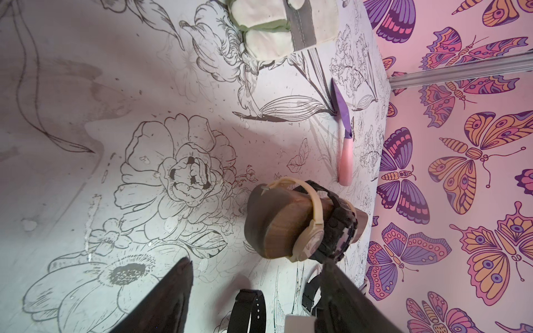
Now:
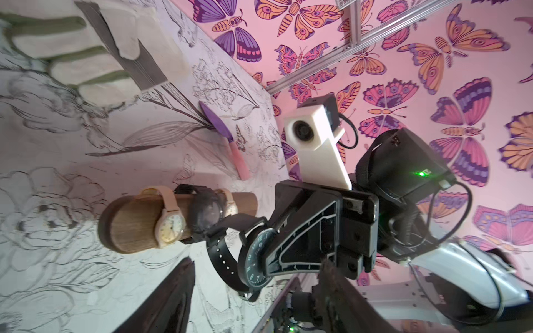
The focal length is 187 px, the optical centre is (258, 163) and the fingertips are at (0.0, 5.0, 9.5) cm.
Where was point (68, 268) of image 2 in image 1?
[194, 228]
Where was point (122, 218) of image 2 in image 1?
[278, 220]
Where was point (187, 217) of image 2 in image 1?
[324, 234]
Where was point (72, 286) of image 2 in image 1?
[193, 247]
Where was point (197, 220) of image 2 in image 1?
[334, 243]
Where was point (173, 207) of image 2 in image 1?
[320, 219]
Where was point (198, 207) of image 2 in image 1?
[338, 227]
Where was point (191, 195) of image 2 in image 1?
[329, 206]
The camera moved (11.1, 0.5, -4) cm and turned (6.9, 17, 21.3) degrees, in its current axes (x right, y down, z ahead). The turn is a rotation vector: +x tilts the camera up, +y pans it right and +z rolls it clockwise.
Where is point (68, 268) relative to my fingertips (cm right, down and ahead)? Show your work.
In image 1: (194, 228)
Lens distortion: small
Corrected for the turn = (194, 228) rotated by (-6.9, -17, -21.3) degrees = (159, 301)
Shift in x = 159 - 68 = 91 px
Pixels from centre = 159 - 258 = -99 px
Depth = (focal length * move right - pixels from centre * move ahead) / shift = (187 * 11.1 - (-99) * (-4)) / 91 = (2075.7 - 396) / 91 = 1679.7 / 91 = 18.5 cm
Right of the camera ~ -18.8 cm
Down from the camera ~ 9.8 cm
From the fingertips = (right, down, depth) - fingertips = (-18.8, 9.8, 18.5) - (0.0, 5.0, 9.5) = (-18.8, 4.8, 9.0) cm
Is that point where the fingertips would close? no
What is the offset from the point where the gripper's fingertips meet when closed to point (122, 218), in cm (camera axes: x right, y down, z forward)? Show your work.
In image 1: (278, 220)
Lens distortion: small
Corrected for the turn = (278, 220) rotated by (-6.9, -17, -21.3) degrees = (248, 244)
Shift in x = 248 - 122 = 126 px
Pixels from centre = 248 - 258 = -10 px
Depth = (focal length * move right - pixels from centre * move ahead) / shift = (187 * 11.1 - (-10) * (-4)) / 126 = (2075.7 - 40) / 126 = 2035.7 / 126 = 16.2 cm
Right of the camera ~ -11.7 cm
Down from the camera ~ 4.5 cm
From the fingertips = (right, down, depth) - fingertips = (-11.7, 4.5, 16.2) - (0.0, 5.0, 9.5) = (-11.7, -0.5, 6.7) cm
Is that point where the fingertips would close? no
